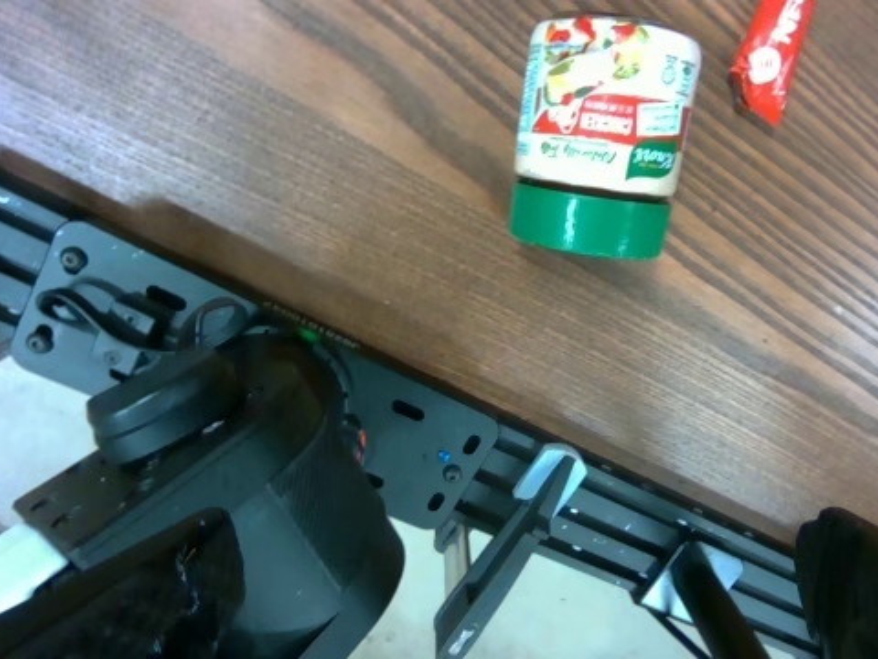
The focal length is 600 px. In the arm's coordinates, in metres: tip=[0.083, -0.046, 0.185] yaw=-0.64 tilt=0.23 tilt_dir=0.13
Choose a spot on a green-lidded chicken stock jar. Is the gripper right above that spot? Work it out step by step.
Green-lidded chicken stock jar: pixel (613, 66)
Spot straight below the gripper: (459, 276)
Offset right in the image ≈ 0.052 m
Offset up in the image ≈ 0.087 m
Image right, in the arm's axes = (cos(yaw), sin(yaw)) = (cos(-0.64), sin(-0.64)) = (0.802, -0.597)
Image up, in the arm's axes = (-sin(yaw), cos(yaw)) = (0.597, 0.802)
Move = offset right × image right + offset up × image up = 0.052 × (0.802, -0.597) + 0.087 × (0.597, 0.802) = (0.094, 0.039) m
New position = tip + move = (0.083, -0.046) + (0.094, 0.039) = (0.177, -0.007) m
Length of the move = √(0.094² + 0.039²) = 0.102 m
Lined up (within 0.02 m)? 0.102 ≥ 0.02, so no
